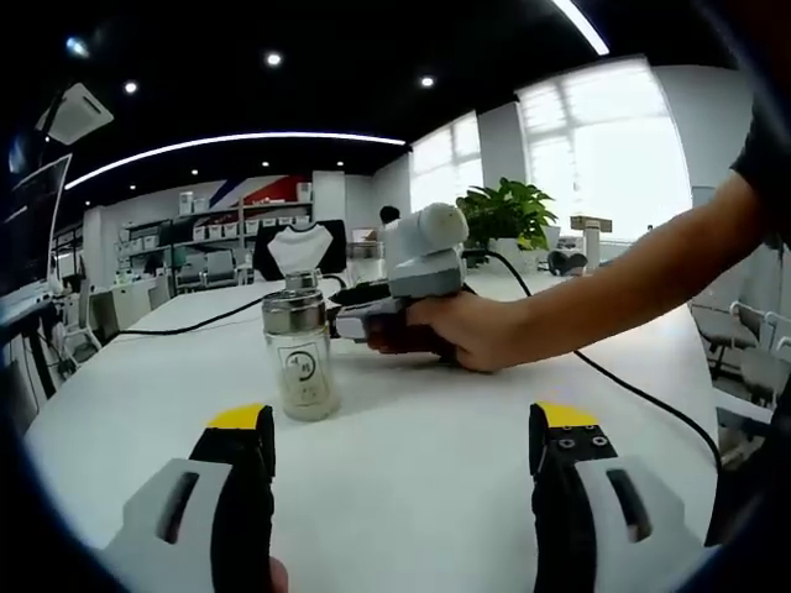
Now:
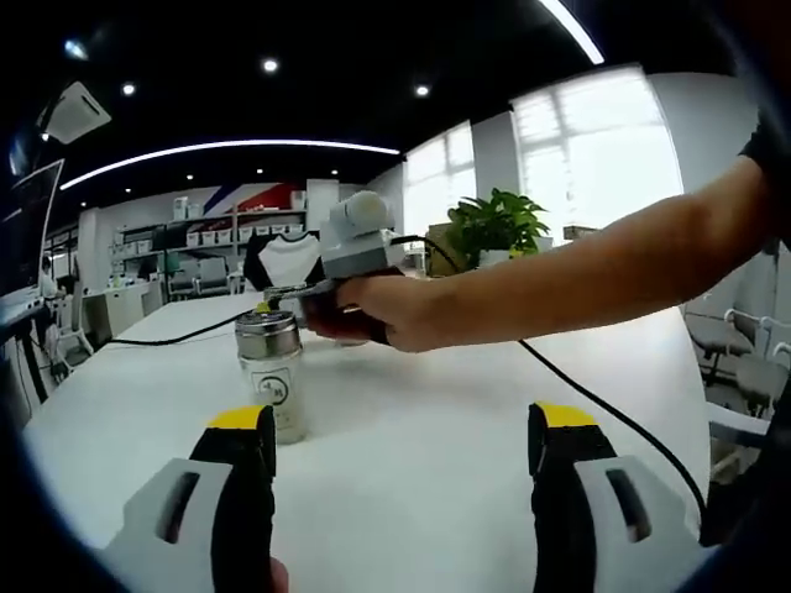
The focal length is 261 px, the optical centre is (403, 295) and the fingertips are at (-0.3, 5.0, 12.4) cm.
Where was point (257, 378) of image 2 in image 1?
[285, 353]
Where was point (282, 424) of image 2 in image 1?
[308, 400]
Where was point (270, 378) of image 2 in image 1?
[297, 353]
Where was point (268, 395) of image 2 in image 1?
[295, 371]
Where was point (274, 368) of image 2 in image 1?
[302, 343]
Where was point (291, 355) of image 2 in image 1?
[317, 330]
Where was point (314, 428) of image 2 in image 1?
[340, 405]
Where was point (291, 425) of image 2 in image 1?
[317, 401]
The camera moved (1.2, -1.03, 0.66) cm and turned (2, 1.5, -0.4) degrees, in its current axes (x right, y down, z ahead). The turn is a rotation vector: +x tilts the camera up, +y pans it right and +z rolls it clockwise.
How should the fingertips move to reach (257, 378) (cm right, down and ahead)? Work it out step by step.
Match in image 1: (285, 353)
Lens distortion: too large to triangulate
Depth by eye: about 13.7 cm
Right of the camera: about -9.0 cm
Down from the camera: about 5.2 cm
Offset = (right, down, depth) - fingertips = (-9.0, 5.2, 13.7) - (-0.3, 5.0, 12.4) = (-8.7, 0.2, 1.3) cm
Between the fingers? no
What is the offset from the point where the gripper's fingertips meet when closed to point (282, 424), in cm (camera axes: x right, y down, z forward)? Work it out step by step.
Match in image 1: (308, 400)
Lens distortion: too large to triangulate
Depth by eye: about 14.5 cm
Right of the camera: about -8.1 cm
Down from the camera: about 8.6 cm
Offset = (right, down, depth) - fingertips = (-8.1, 8.6, 14.5) - (-0.3, 5.0, 12.4) = (-7.8, 3.6, 2.1) cm
Between the fingers? no
